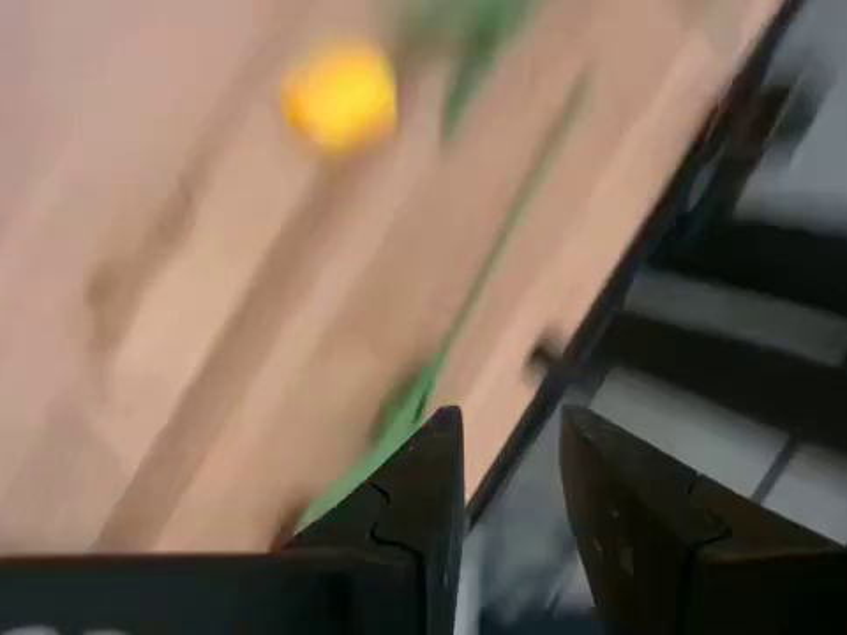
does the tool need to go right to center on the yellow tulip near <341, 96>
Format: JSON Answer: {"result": false}
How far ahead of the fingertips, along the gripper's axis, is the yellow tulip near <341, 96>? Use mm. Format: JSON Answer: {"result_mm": 164}
